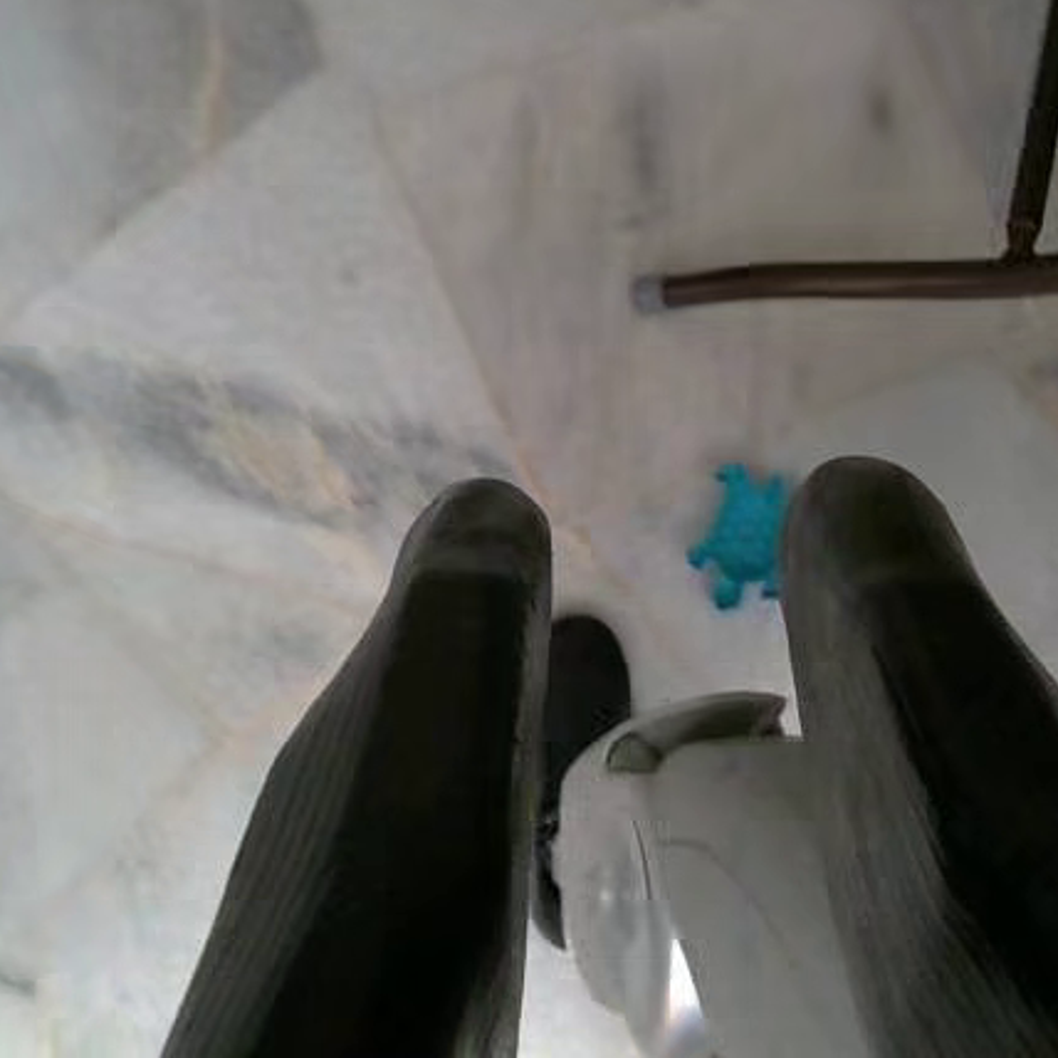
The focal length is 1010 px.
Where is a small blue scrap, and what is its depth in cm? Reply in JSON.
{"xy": [740, 537], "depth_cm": 62.8}
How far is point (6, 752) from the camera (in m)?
0.608
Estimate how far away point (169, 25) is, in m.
0.682
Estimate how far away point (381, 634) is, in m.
0.073
